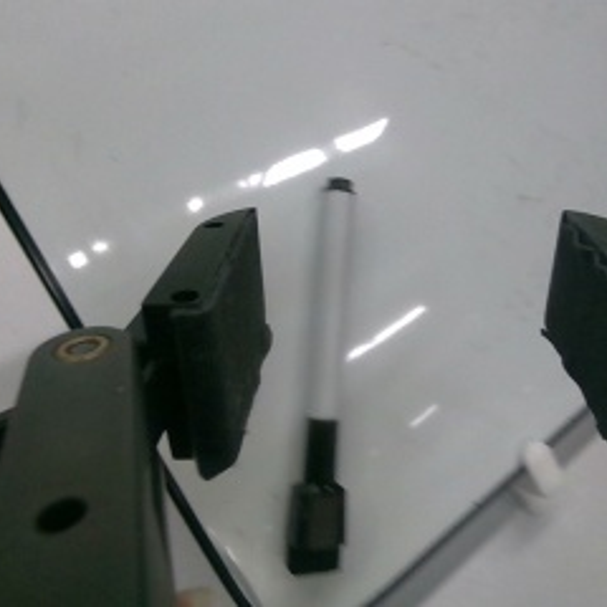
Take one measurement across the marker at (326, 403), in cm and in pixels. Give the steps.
Real span ≈ 12.2 cm
Opposite edges: (312, 572), (345, 181)
Span in pixels = √((345 - 312)² + (572 - 181)²) = 392 px
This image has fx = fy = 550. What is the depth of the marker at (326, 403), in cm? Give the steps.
Depth = focal length · real span / span in pixels = 550 · 12.2 / 392 = 17.1 cm
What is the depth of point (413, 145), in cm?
19.8
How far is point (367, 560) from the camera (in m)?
0.179
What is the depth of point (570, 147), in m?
0.235
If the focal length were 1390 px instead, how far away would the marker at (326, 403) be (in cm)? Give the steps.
Depth = focal length · real span / span in pixels = 1390 · 12.2 / 392 = 43.3 cm
